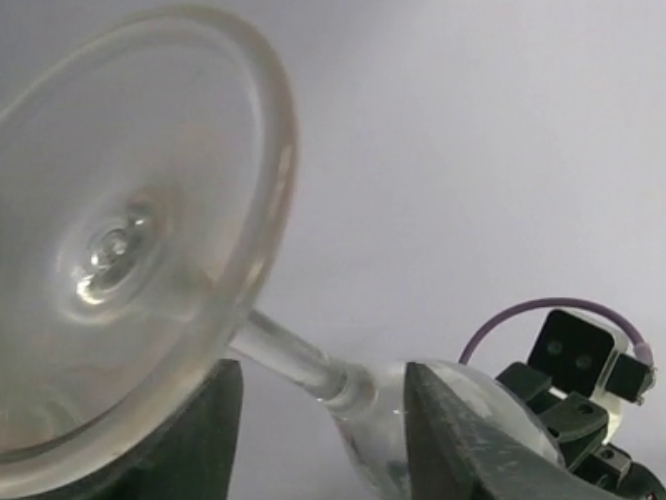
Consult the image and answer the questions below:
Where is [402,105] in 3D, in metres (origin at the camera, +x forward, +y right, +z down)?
(0.750, 0.080, -0.163)

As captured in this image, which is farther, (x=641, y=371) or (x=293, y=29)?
(x=293, y=29)

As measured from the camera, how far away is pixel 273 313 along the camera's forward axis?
0.792 m

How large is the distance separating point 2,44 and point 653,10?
2.555 feet

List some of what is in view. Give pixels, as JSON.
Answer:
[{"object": "thin stem", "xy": [299, 361]}]

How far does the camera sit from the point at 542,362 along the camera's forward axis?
0.356 metres

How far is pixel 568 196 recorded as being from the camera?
71.9 centimetres

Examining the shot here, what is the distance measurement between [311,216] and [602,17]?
15.12 inches

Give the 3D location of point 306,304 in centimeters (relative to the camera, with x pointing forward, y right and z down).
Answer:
(78.2, -3.2, 6.7)

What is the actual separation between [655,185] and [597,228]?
7.5 cm

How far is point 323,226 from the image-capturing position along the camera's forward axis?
77.4 centimetres

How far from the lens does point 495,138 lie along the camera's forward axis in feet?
2.399

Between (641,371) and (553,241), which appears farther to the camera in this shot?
(553,241)

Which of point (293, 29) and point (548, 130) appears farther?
point (293, 29)

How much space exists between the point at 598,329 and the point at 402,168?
43.6 centimetres

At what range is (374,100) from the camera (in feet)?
2.481

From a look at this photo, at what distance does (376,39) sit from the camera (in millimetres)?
753

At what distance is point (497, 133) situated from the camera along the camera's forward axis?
73.1 centimetres
